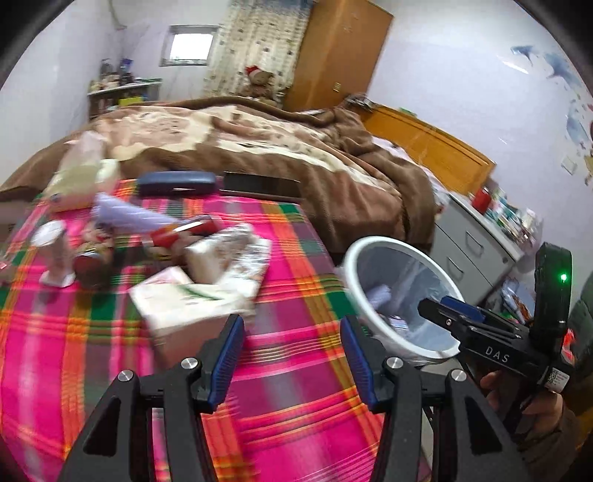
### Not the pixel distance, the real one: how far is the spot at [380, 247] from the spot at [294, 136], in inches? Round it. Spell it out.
Thirty-eight inches.

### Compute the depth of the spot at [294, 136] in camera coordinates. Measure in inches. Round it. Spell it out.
Forty-three inches.

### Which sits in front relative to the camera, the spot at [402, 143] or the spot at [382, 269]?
The spot at [382, 269].

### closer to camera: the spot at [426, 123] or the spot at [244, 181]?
The spot at [244, 181].

